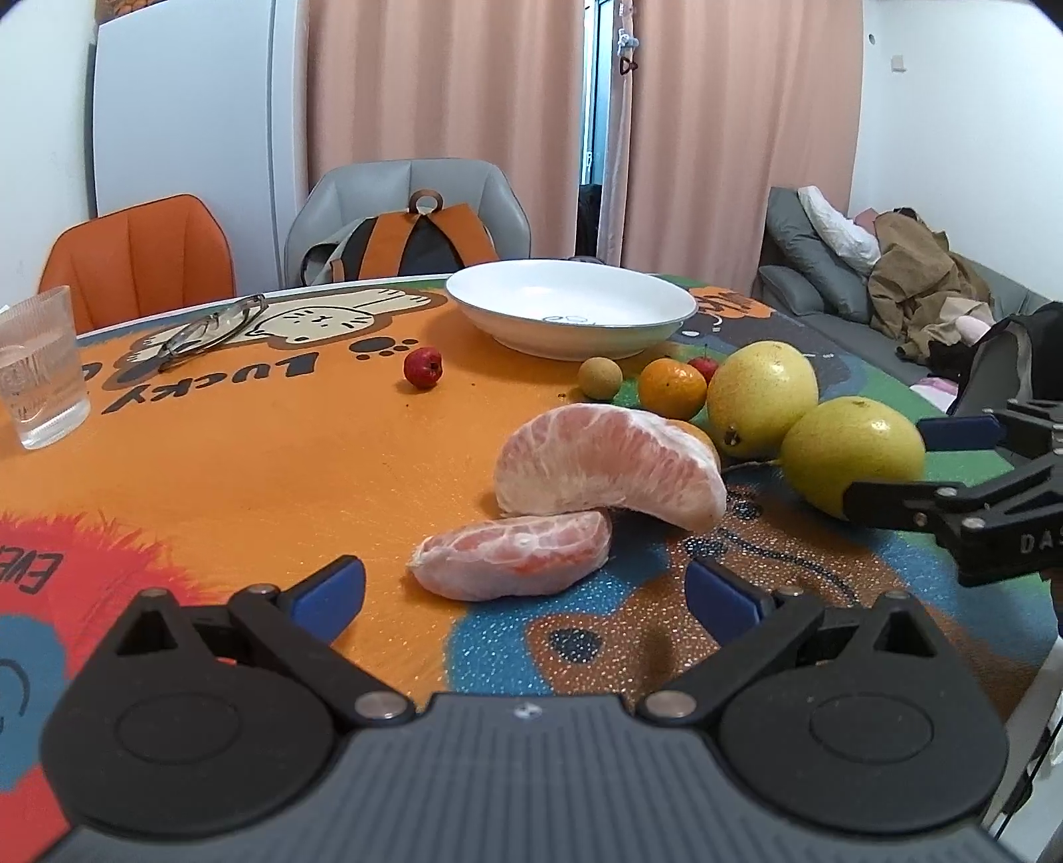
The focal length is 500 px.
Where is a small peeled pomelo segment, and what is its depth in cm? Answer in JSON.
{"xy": [533, 555], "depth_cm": 15.6}
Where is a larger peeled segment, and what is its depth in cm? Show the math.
Location: (577, 457)
Edges: (608, 506), (618, 407)
Apparent span = sqrt((618 - 608)**2 + (506 - 407)**2) = 100 px
Actual span ~ 3.7 cm
Distance = focal length * actual span / apparent span = 500 * 3.7 / 100 = 18.5 cm
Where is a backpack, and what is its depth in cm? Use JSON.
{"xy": [437, 241], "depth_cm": 79.6}
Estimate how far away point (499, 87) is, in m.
1.302
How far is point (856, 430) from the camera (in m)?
0.182
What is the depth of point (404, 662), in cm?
14.2
